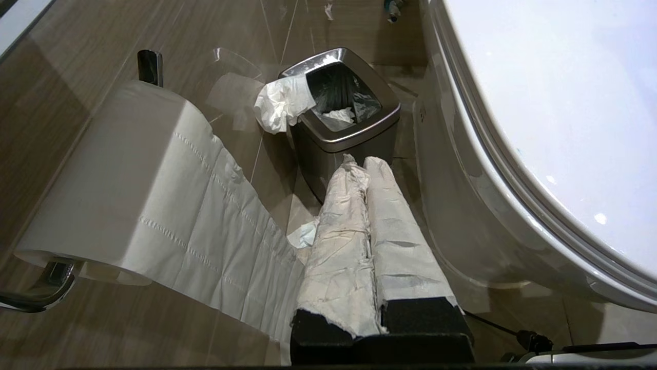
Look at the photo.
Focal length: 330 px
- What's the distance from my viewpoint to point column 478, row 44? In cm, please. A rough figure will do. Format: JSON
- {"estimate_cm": 43}
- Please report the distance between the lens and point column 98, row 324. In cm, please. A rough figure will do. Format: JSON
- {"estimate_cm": 25}
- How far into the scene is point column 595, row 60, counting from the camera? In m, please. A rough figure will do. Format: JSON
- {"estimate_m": 0.40}
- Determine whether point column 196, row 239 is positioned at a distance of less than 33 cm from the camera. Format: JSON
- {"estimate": true}
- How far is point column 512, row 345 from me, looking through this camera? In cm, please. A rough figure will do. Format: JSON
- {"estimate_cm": 64}
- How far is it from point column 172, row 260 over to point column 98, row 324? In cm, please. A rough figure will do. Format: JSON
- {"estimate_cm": 12}
